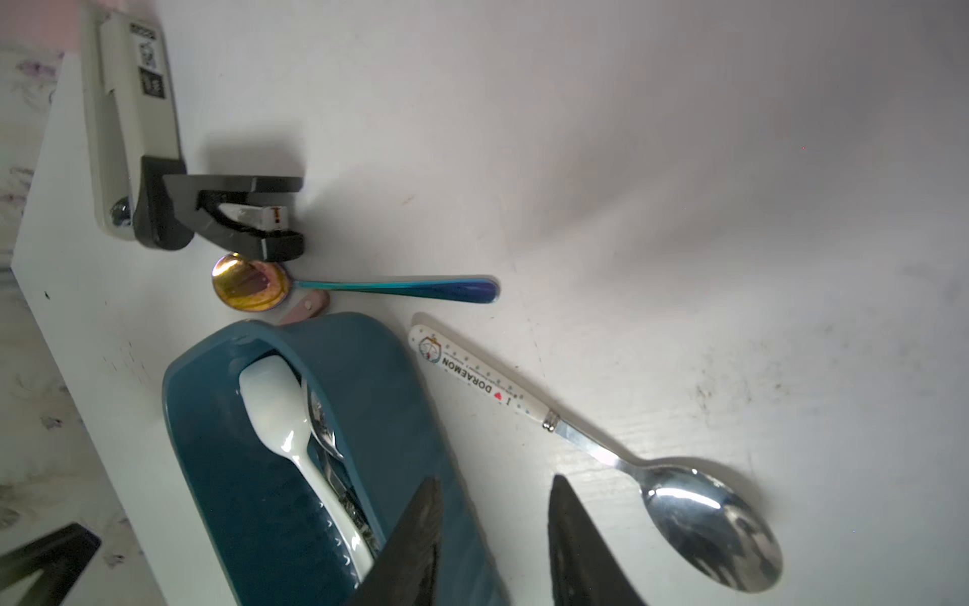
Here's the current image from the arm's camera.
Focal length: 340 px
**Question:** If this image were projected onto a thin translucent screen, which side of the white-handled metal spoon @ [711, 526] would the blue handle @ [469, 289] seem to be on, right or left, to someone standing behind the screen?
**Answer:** Right

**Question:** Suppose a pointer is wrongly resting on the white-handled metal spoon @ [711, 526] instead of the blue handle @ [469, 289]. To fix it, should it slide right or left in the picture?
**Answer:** Left

